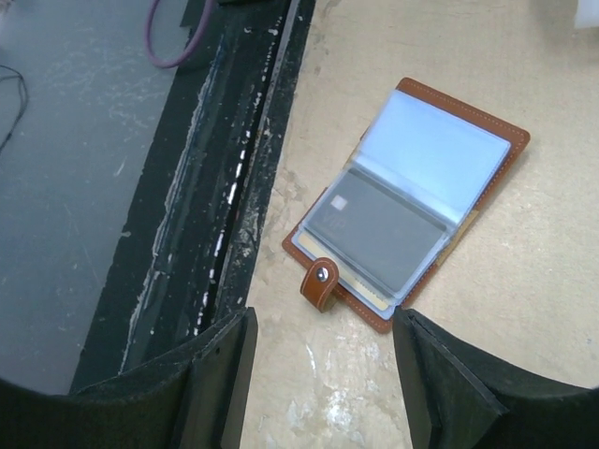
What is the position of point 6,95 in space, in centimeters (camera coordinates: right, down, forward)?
(-39.0, -17.2, 57.0)

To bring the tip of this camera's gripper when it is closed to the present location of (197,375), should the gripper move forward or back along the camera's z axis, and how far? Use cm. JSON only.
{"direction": "back", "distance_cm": 6.5}

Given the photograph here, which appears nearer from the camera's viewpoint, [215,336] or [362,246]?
[215,336]

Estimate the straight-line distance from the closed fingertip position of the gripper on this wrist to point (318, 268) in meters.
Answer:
0.116

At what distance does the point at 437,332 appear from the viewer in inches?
4.18

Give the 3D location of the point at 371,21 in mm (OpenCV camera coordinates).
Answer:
(62, -176, 348)

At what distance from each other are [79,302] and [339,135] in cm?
27.8

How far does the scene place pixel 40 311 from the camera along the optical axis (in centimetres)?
40.0

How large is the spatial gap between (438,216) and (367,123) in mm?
101

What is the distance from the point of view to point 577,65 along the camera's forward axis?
0.258m

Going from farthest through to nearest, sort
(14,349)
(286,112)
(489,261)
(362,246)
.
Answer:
(14,349) > (286,112) > (362,246) > (489,261)

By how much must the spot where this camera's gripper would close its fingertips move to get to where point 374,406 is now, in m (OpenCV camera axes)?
(0.038, 0.085, 0.100)

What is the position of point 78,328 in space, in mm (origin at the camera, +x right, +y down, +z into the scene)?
(-195, 92, 371)

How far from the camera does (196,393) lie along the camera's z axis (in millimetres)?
81

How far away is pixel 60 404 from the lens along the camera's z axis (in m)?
0.045

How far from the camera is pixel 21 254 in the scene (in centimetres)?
44.2

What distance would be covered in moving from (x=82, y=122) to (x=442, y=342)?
488mm

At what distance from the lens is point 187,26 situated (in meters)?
0.448

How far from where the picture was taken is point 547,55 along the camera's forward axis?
10.58 inches

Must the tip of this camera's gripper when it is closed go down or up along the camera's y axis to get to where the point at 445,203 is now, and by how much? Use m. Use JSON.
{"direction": "up", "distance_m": 0.042}

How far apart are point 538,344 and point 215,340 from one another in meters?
0.198

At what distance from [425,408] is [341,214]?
0.196 metres

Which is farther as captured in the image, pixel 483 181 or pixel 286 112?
pixel 286 112

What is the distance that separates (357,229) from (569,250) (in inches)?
5.13

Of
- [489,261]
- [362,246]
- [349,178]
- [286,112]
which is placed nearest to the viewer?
[489,261]

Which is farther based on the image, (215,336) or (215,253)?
(215,253)

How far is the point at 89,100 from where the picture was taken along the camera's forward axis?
1.579 ft
